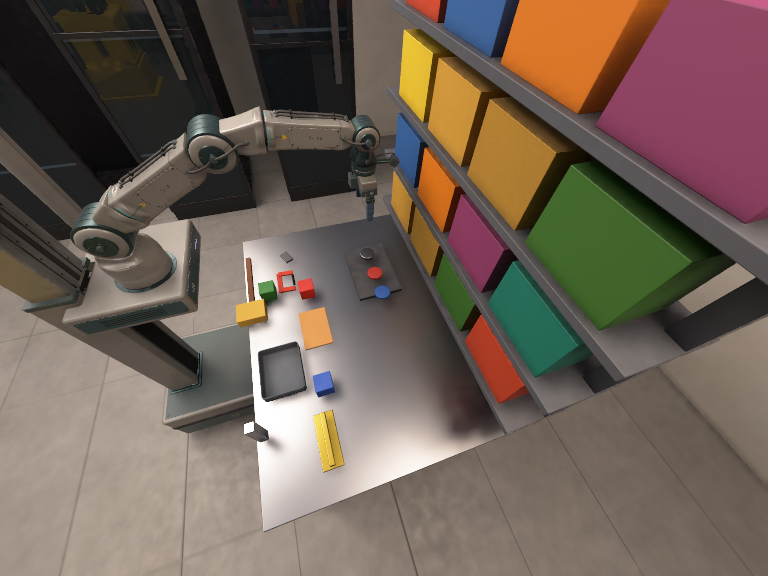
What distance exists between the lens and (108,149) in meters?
2.44

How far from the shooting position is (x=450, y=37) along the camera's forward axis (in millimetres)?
553

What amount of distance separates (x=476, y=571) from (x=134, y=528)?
4.790ft

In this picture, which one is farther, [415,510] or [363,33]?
[363,33]

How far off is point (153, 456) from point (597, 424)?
7.445ft

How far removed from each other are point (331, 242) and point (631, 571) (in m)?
1.87

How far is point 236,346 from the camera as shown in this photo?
147.5cm

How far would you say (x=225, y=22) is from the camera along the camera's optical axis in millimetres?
2198

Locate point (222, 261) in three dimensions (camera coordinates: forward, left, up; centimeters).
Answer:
(212.2, 118.4, 19.4)

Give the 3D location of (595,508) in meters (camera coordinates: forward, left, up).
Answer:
(1.343, -0.982, -1.023)

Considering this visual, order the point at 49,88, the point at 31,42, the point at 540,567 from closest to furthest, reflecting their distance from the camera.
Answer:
1. the point at 540,567
2. the point at 31,42
3. the point at 49,88

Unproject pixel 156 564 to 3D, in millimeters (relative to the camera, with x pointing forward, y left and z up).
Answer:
(1177, 925, -1124)

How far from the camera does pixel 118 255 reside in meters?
0.75

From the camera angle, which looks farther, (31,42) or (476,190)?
(31,42)

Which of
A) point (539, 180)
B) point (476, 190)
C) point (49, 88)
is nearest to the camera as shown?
point (539, 180)

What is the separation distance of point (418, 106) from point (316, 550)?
66.72 inches

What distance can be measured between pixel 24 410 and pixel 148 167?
1.80 metres

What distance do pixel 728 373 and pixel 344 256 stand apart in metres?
2.00

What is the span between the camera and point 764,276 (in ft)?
0.79

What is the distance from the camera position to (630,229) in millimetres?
343

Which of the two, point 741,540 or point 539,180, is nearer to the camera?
point 539,180

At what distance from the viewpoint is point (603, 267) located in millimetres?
385

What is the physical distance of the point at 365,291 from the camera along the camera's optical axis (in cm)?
104.3
